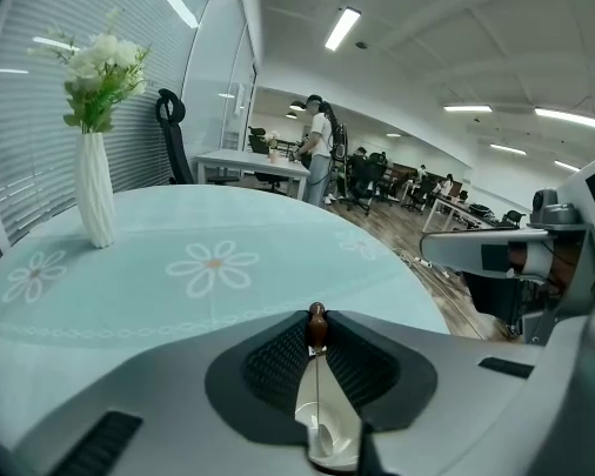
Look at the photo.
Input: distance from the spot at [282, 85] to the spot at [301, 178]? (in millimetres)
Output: Straight line: 3312 mm.
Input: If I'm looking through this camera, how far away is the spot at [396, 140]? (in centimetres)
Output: Close to 450.5 cm.
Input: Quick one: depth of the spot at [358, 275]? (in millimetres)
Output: Looks like 344 mm.
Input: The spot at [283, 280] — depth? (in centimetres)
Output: Estimated at 30.2 cm.
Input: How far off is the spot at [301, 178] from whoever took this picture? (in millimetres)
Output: I'd say 1489 mm.
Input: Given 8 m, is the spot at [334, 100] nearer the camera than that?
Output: yes
